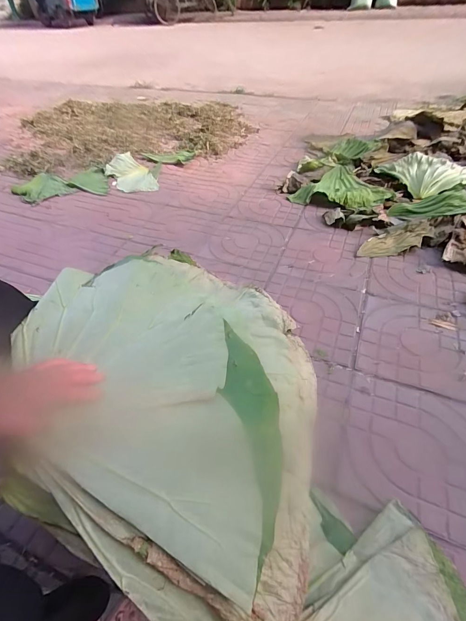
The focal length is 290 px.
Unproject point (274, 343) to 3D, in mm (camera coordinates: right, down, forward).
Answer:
(66, 54, 469)

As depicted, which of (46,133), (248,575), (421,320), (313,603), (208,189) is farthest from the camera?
(46,133)

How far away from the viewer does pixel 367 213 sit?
1.152m

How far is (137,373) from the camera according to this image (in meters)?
0.412

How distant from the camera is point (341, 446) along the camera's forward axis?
0.627 m

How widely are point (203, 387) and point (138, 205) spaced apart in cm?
121.9

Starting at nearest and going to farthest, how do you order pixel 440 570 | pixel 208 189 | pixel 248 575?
pixel 248 575 < pixel 440 570 < pixel 208 189

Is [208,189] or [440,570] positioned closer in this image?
[440,570]

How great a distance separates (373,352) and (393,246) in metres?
0.480

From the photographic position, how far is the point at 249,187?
4.884 feet

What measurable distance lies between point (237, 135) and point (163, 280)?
5.915 feet

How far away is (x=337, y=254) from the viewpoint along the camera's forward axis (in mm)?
1090

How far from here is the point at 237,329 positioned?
0.457 meters

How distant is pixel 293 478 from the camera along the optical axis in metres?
0.384

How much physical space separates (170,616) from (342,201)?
4.472 ft

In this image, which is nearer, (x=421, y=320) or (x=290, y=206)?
(x=421, y=320)

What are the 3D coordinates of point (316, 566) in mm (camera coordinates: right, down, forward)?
(139, 432, 470)

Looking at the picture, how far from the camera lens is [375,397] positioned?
70.3cm

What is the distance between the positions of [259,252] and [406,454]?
0.778 meters

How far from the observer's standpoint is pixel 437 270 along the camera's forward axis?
99.0cm

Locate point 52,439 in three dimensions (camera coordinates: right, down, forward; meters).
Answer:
(-0.209, 0.150, 0.322)

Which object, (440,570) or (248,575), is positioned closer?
(248,575)

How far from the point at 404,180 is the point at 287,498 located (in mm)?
1429
